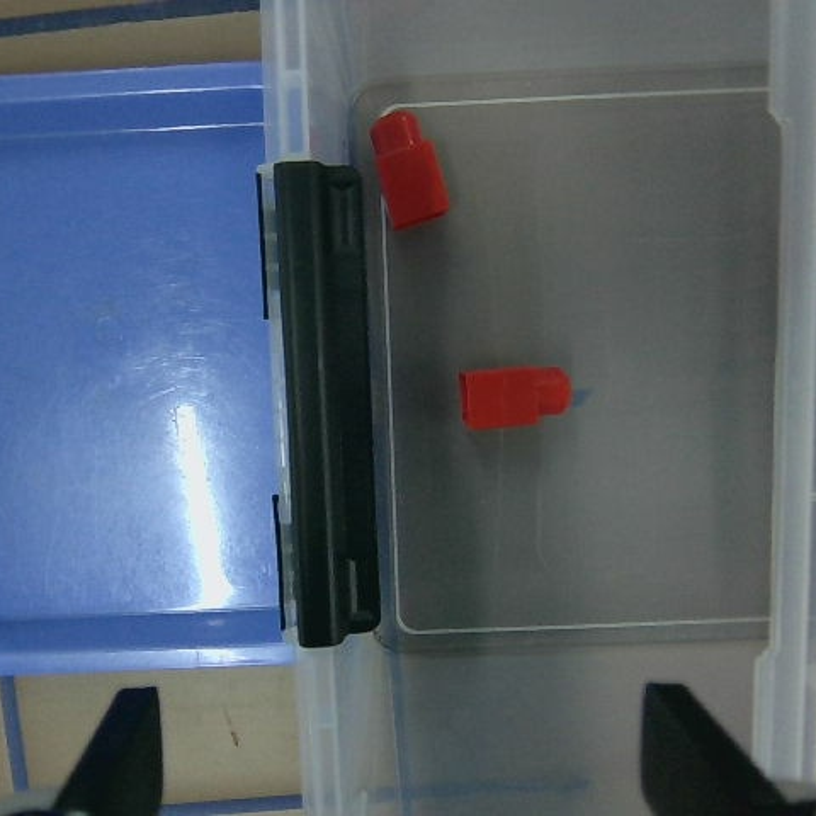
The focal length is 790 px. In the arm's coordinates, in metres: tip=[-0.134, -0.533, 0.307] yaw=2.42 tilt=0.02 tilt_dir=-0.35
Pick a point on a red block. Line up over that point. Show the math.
Red block: at (500, 398)
Where the gripper would land: (385, 516)
Error right in the image ≈ 0.066 m
Error up in the image ≈ 0.034 m
Image right, in the arm's axes = (cos(yaw), sin(yaw)) = (cos(2.42), sin(2.42)) = (-0.751, 0.661)
Image up, in the arm's axes = (-sin(yaw), cos(yaw)) = (-0.661, -0.751)
Move = error right × image right + error up × image up = 0.066 × (-0.751, 0.661) + 0.034 × (-0.661, -0.751) = (-0.072, 0.018) m
New position = tip + move = (-0.134, -0.533) + (-0.072, 0.018) = (-0.206, -0.515) m
Distance to move = √((-0.072)² + 0.018²) = 0.074 m
Lined up already (within 0.02 m)? 0.074 ≥ 0.02, so no
